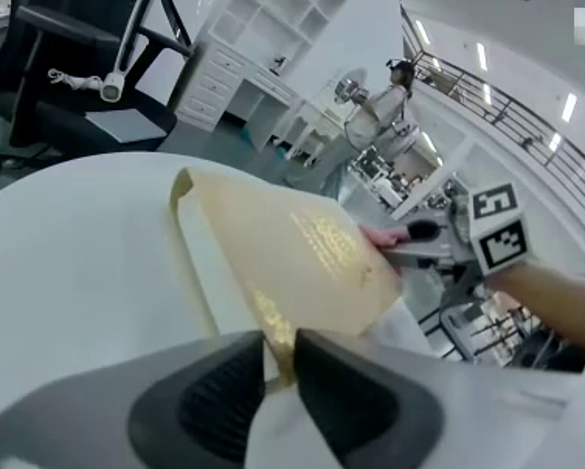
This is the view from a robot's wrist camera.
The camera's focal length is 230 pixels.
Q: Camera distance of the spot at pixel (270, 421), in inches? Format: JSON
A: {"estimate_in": 5.5}
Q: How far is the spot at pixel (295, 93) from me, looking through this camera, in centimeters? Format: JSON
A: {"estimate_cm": 215.9}
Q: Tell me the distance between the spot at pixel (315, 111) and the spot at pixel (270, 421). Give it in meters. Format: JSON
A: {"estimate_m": 3.033}
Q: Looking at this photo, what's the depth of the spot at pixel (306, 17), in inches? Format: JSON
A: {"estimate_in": 74.5}
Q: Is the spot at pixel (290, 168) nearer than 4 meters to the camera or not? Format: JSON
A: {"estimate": true}
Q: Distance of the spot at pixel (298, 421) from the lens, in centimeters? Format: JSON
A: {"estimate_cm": 14.9}
